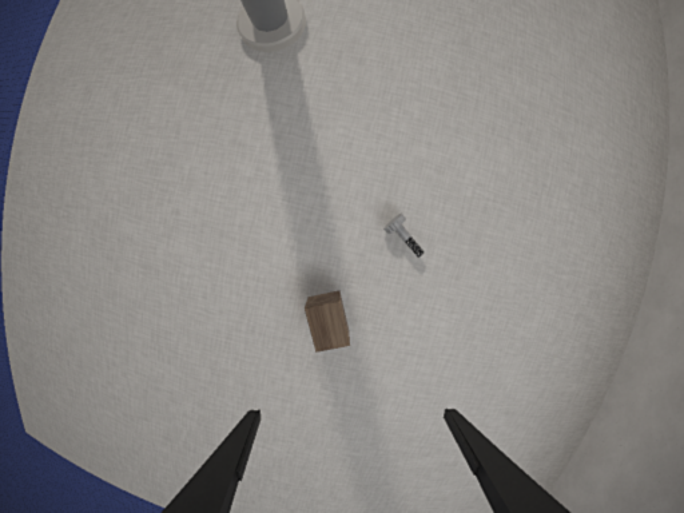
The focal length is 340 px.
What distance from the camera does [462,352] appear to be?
432 mm

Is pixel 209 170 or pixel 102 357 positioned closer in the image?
pixel 209 170

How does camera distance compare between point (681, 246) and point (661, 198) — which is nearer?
point (681, 246)

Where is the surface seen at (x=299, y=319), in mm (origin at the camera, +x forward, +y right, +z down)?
(423, -54, 81)

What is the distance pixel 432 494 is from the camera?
473 mm

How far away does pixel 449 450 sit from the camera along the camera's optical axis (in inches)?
18.03

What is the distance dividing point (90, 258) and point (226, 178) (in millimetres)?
257

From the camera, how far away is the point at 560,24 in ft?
1.19

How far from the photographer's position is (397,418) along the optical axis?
44.7 centimetres

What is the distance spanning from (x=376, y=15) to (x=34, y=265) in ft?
2.20

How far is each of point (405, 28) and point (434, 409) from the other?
53.2cm

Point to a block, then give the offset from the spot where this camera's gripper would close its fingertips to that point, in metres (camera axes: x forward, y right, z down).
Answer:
(327, 321), offset (0.252, -0.020, 0.010)

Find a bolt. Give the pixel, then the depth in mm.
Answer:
[404,234], 388 mm

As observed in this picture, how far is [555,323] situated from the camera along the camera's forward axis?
1.406ft

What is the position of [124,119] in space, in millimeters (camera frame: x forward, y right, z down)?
(382, -308, -194)

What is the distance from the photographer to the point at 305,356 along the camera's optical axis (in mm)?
431

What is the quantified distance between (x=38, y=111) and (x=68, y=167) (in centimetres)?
15.1

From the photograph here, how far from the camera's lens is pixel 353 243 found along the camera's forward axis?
1.344ft
